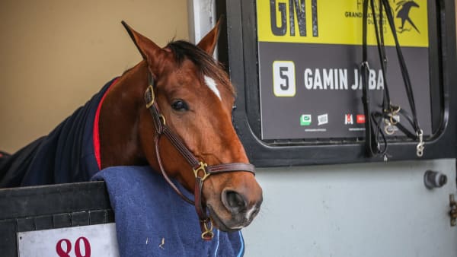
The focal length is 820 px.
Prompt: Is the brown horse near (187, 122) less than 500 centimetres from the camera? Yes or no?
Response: Yes

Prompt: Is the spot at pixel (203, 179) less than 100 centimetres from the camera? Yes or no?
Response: No

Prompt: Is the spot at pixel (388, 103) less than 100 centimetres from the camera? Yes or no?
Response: No

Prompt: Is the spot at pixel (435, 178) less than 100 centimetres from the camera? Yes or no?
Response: No

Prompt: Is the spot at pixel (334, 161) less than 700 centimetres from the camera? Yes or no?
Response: Yes

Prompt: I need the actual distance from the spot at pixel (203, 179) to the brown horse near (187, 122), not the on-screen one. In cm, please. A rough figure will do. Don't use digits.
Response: Nineteen centimetres

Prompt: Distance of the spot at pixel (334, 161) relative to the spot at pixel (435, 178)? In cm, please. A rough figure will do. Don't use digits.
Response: Forty-nine centimetres

